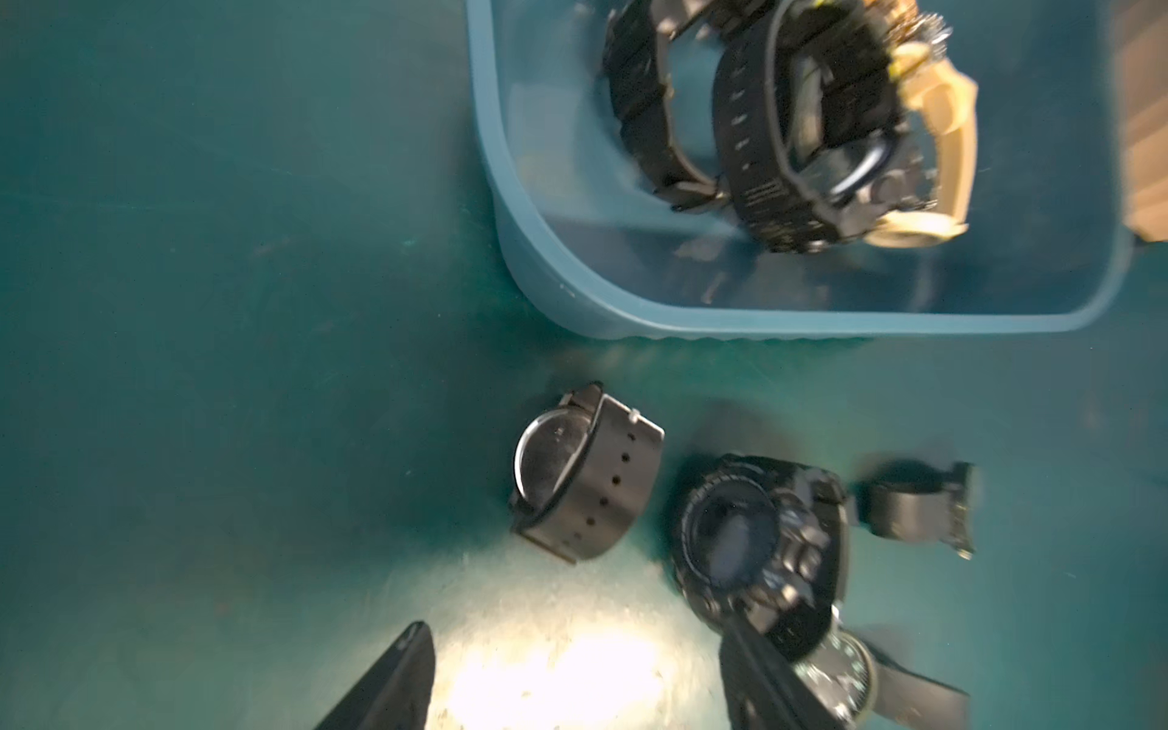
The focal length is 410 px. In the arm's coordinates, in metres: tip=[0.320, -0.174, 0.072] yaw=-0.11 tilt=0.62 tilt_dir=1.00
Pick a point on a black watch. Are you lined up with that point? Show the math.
Black watch: at (584, 475)
Where the gripper would land if it went straight down: (532, 540)
Gap right in the image ≈ 0.005 m
Gap up in the image ≈ 0.028 m
Image right, in the arm's axes = (cos(yaw), sin(yaw)) = (cos(-0.11), sin(-0.11)) = (0.994, -0.110)
Image up, in the arm's axes = (-sin(yaw), cos(yaw)) = (0.110, 0.994)
Move = gap right · image right + gap up · image up = 0.005 · (0.994, -0.110) + 0.028 · (0.110, 0.994) = (0.008, 0.027) m
Goal = tip + move = (0.320, -0.174) + (0.008, 0.027) = (0.328, -0.147) m
Length of the move = √(0.008² + 0.027²) = 0.028 m
Lined up (within 0.02 m)? 0.028 ≥ 0.02, so no
